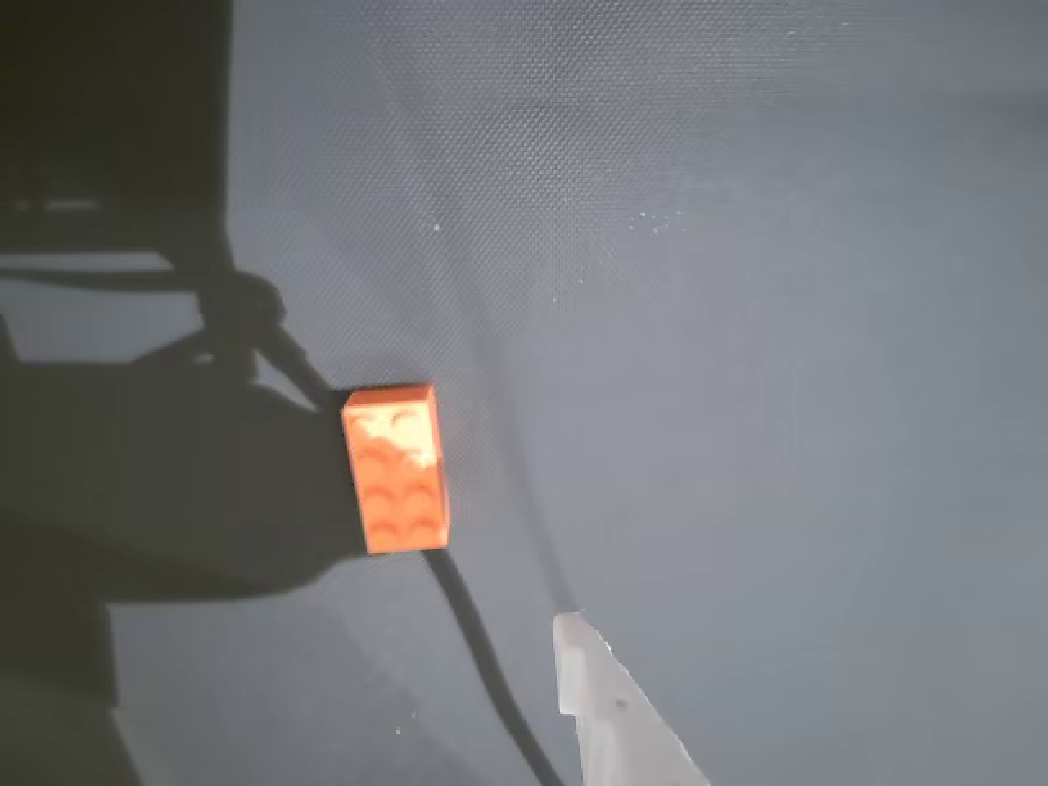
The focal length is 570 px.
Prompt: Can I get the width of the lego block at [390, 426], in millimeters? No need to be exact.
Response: around 18mm

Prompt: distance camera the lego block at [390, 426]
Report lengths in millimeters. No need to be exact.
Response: around 113mm

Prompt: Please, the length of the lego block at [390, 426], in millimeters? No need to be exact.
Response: around 35mm

